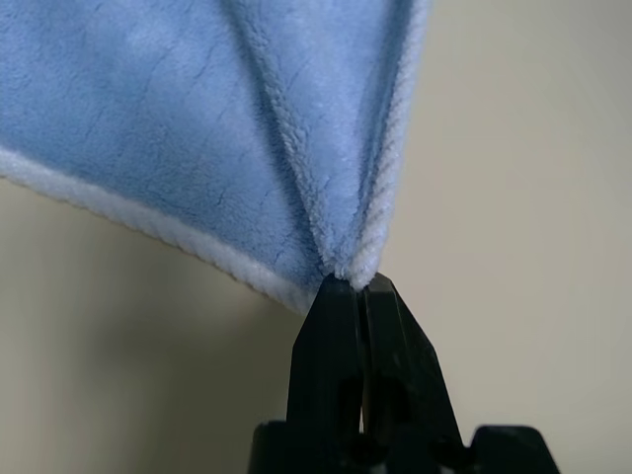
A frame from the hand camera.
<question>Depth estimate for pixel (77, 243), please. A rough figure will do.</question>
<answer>14 cm</answer>
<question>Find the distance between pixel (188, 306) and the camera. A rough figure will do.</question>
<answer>15 cm</answer>
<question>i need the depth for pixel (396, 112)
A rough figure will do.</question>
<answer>14 cm</answer>
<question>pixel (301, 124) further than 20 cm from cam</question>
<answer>No</answer>
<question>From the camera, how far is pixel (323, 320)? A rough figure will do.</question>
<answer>9 cm</answer>
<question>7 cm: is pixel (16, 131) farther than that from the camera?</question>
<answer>Yes</answer>
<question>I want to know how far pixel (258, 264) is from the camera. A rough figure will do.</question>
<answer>13 cm</answer>
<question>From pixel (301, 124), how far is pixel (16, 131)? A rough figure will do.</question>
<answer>10 cm</answer>
